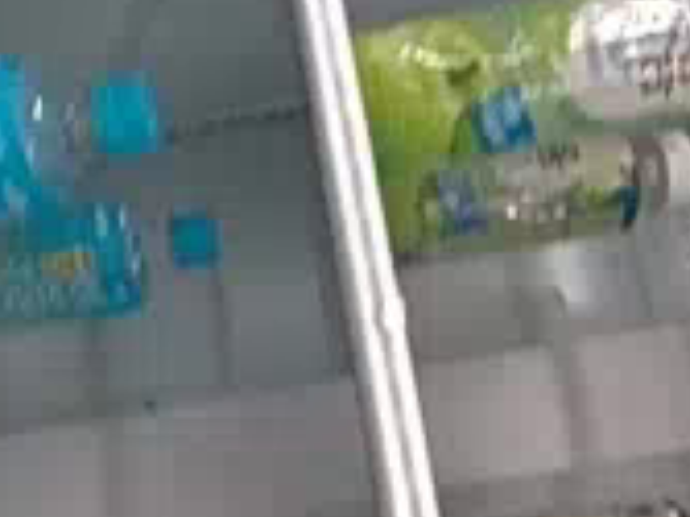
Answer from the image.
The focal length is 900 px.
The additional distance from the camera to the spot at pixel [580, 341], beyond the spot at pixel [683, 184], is 12 cm.
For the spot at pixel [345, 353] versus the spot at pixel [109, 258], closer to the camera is the spot at pixel [109, 258].
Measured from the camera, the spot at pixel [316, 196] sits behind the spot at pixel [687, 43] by 34 cm.
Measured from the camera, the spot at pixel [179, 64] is 56 cm away.
